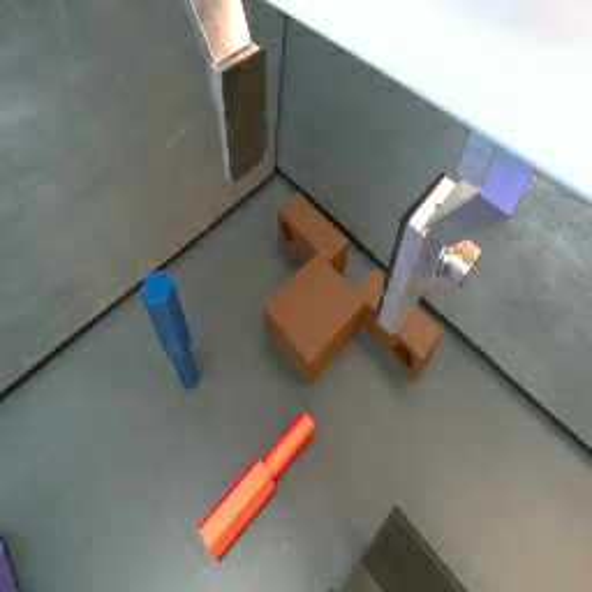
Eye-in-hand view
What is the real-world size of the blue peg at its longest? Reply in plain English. In real life, the blue peg is about 9.6 centimeters long.
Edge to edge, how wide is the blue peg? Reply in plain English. The breadth of the blue peg is about 2.0 centimeters.
